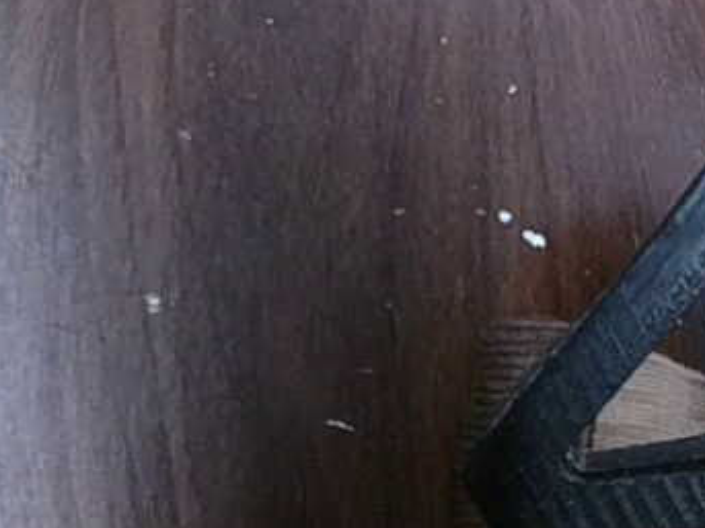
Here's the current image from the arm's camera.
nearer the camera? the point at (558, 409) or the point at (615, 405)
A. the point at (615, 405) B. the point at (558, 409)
B

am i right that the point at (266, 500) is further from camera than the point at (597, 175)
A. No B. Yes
A

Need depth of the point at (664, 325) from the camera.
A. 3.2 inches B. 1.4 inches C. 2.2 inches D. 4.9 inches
A

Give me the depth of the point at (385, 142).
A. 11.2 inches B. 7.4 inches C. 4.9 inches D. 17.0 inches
C

